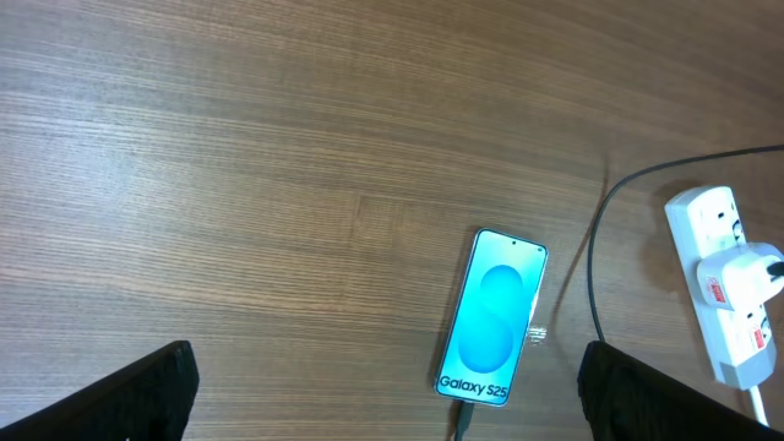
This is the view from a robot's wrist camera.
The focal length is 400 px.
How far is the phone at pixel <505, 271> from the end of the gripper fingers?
Something like 0.265 m.
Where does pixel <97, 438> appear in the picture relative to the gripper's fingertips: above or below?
Pixel <97, 438> appears below the gripper's fingertips in the picture.
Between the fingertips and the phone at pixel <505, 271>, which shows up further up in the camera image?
The phone at pixel <505, 271> is further up in the camera image.
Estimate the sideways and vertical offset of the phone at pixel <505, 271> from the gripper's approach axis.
Move the gripper 0.097 m right and 0.116 m down.
